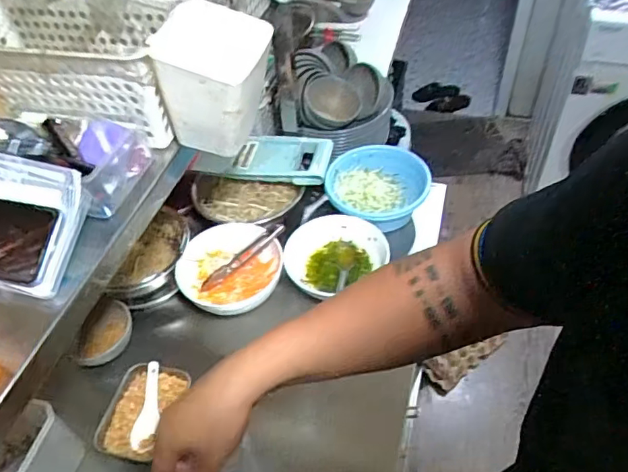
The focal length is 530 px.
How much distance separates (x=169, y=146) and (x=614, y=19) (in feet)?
4.003

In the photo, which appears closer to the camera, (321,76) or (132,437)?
(132,437)

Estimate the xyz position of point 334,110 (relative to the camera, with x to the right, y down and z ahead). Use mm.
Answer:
(41, -252, 1055)

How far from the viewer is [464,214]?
2.186 metres

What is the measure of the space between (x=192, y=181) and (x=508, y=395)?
3.785 feet

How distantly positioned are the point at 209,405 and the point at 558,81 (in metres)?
2.221

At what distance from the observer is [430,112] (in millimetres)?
2551

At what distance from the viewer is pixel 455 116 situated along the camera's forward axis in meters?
2.497

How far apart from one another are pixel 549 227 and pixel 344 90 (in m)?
0.488

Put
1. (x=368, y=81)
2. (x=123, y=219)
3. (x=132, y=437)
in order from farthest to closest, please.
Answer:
(x=368, y=81) > (x=132, y=437) > (x=123, y=219)

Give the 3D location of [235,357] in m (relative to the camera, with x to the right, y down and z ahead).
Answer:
(-0.072, 0.111, 0.480)

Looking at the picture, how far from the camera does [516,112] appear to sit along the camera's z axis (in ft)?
7.692

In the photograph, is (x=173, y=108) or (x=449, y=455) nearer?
(x=173, y=108)

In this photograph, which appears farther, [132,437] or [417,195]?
[417,195]

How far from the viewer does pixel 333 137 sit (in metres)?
1.043

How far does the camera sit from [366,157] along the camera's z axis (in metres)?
1.056

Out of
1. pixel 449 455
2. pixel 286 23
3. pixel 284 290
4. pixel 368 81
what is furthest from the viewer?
pixel 449 455

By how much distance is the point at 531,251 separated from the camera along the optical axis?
81.4cm

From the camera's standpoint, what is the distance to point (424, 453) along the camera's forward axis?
1504 mm

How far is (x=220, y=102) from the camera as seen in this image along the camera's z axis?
526 millimetres

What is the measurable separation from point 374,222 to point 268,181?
228 millimetres

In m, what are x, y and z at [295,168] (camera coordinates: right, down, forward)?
(-0.036, -0.131, 1.015)

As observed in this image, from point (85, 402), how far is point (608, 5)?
59.56 inches
